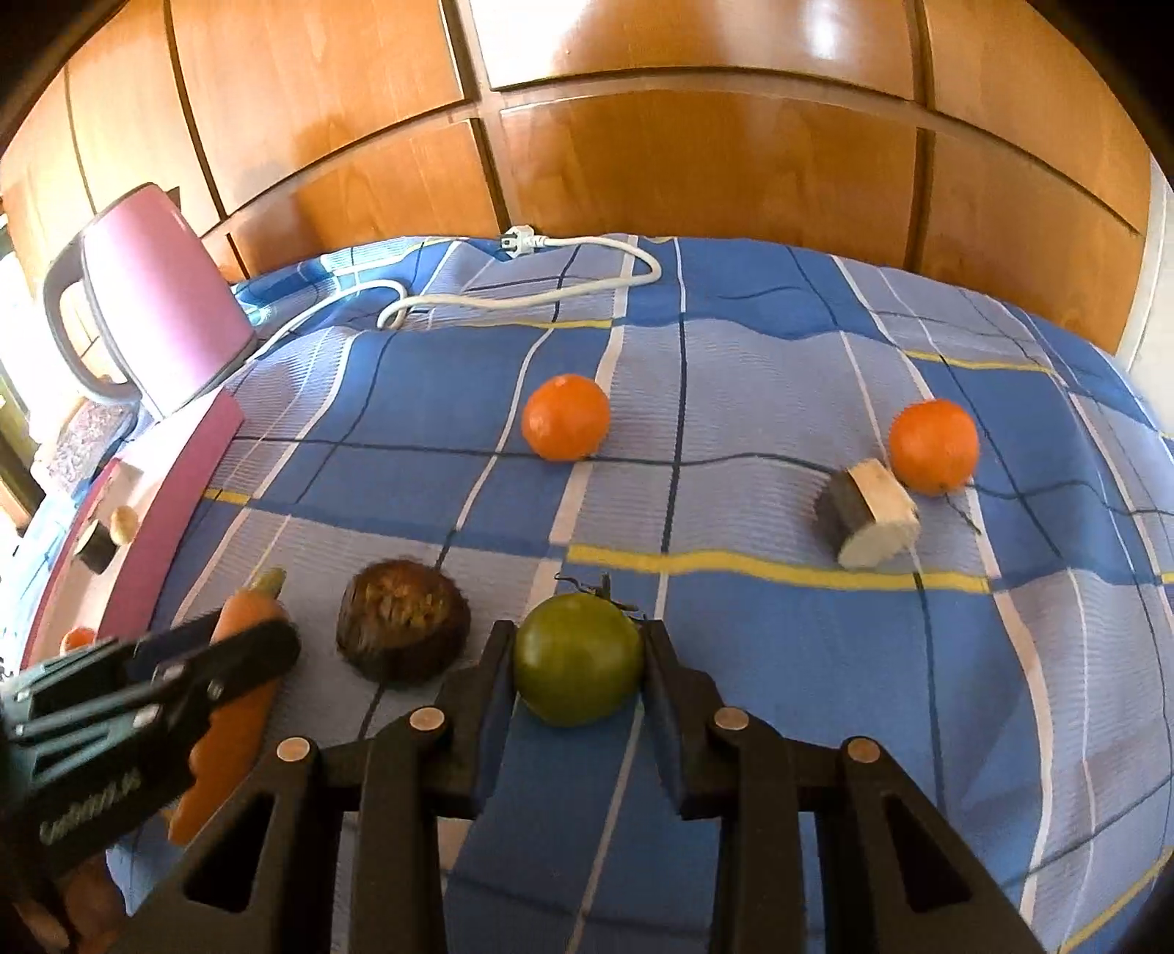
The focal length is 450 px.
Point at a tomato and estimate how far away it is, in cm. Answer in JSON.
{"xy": [578, 659], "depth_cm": 9.6}
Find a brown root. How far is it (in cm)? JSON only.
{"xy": [402, 630], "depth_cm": 11.8}
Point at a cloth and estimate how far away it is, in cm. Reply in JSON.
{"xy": [734, 353], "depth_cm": 21.0}
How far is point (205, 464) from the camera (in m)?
0.211
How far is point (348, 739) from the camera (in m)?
0.114
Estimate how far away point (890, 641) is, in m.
0.110
